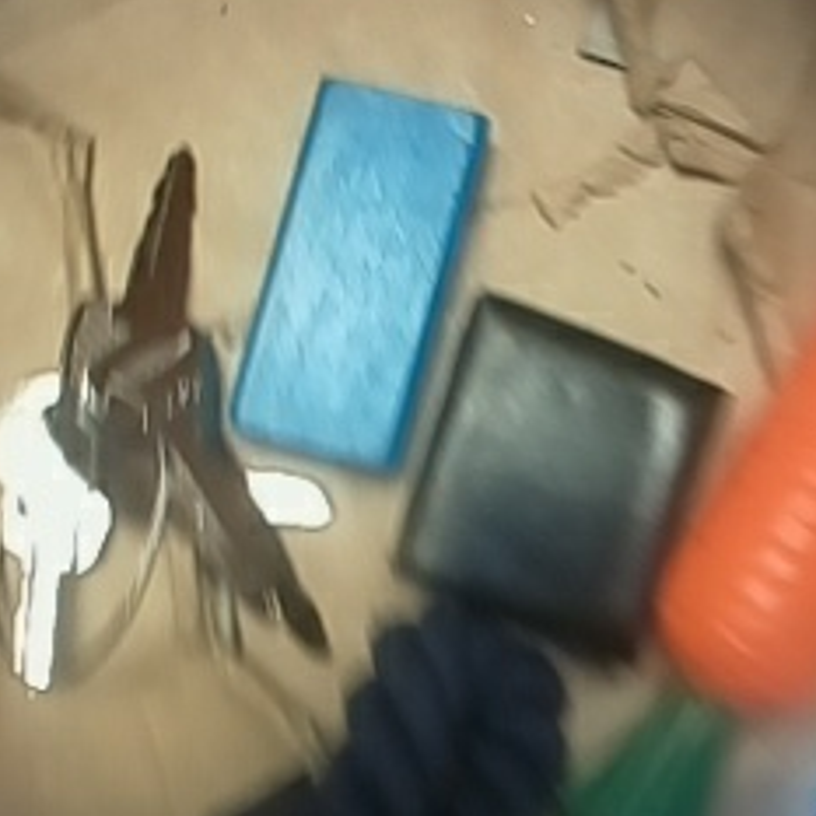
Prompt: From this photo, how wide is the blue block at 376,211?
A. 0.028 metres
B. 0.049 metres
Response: A

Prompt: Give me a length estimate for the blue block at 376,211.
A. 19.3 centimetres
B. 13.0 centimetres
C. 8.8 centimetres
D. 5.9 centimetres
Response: D

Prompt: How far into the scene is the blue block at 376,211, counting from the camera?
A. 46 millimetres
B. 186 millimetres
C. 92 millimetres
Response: B

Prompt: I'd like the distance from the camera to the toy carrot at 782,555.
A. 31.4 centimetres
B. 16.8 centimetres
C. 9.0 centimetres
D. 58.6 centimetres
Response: B

